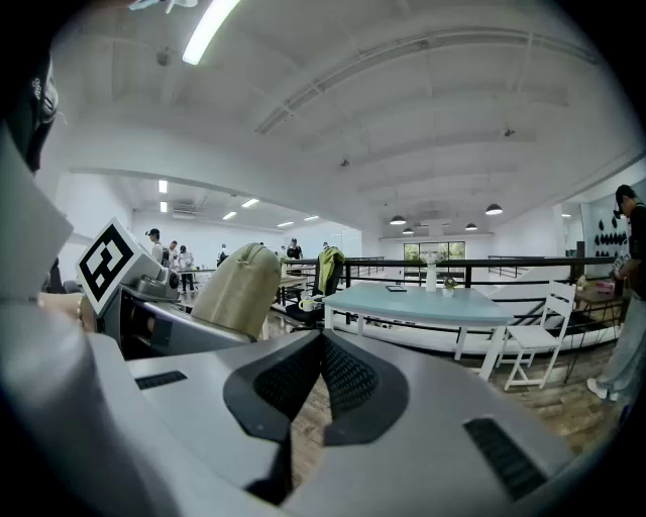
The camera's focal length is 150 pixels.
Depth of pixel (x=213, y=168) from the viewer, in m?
2.02m
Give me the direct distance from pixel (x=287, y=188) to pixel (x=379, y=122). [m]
2.41m
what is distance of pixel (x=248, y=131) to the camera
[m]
2.24m
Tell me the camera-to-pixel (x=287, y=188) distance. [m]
3.27m
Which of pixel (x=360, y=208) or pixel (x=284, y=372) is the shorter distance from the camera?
pixel (x=284, y=372)
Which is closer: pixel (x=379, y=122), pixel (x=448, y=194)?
pixel (x=379, y=122)
